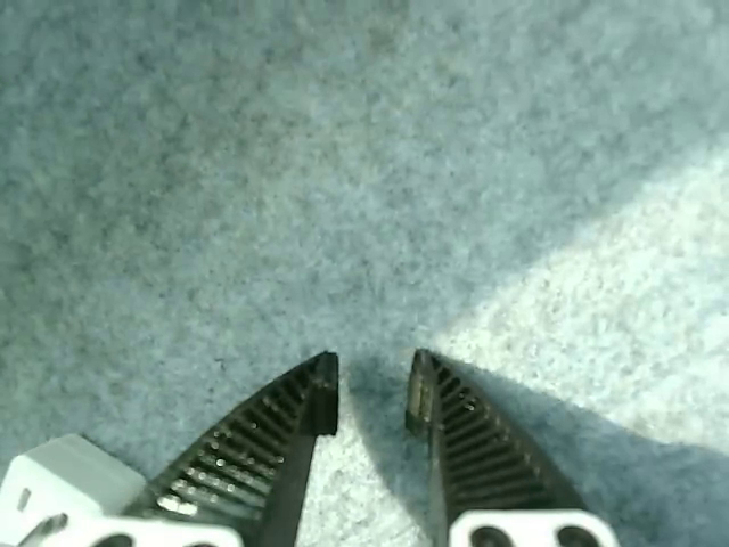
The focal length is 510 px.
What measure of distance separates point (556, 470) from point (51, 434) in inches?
5.39

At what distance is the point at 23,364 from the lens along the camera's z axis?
0.147 meters

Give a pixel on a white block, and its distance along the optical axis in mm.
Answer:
[57,484], 125 mm

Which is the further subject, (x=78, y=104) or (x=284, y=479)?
(x=78, y=104)

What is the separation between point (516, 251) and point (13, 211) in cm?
13.8

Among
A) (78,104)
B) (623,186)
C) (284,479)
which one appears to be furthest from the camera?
(78,104)

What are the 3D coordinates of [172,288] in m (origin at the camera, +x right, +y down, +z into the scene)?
(-0.054, 0.004, 0.135)

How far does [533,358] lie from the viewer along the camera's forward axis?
11.6cm

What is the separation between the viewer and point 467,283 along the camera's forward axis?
11.9cm

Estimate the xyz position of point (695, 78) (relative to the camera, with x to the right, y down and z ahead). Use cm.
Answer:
(6.6, -4.1, 10.6)

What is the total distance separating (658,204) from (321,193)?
75mm

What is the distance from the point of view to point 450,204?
118 millimetres

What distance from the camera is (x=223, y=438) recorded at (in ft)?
0.291

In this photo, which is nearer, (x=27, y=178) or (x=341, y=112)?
(x=341, y=112)

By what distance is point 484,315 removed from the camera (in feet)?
0.388

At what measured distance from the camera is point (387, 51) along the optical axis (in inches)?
4.71

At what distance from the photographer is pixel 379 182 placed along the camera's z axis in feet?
0.399

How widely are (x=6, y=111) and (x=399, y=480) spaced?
0.146 metres
